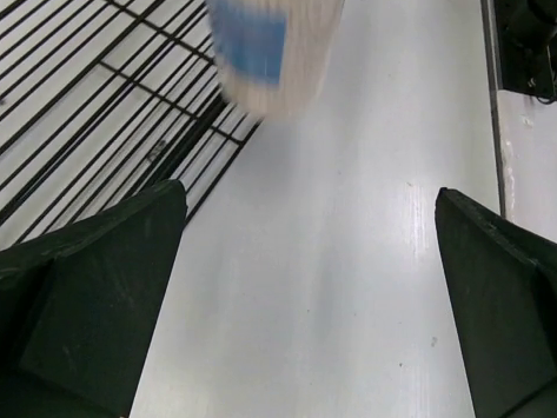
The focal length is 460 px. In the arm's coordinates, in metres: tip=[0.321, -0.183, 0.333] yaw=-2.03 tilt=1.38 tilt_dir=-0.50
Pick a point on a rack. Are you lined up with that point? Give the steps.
Rack: pixel (86, 99)
Where the gripper would land if lowered vertically: (261, 323)
Offset right in the image ≈ -0.203 m
Offset up in the image ≈ 0.218 m
Image right, in the arm's axes = (cos(yaw), sin(yaw)) = (cos(-2.03), sin(-2.03)) = (-0.443, -0.896)
Image up, in the arm's axes = (-sin(yaw), cos(yaw)) = (0.896, -0.443)
Move = offset right * image right + offset up * image up = -0.203 * (-0.443, -0.896) + 0.218 * (0.896, -0.443) = (0.285, 0.085) m
Goal = tip + move = (0.321, -0.183) + (0.285, 0.085) = (0.606, -0.098) m
Length of the move = sqrt(0.285^2 + 0.085^2) = 0.297 m
Lined up (within 0.02 m)? 0.297 >= 0.02, so no
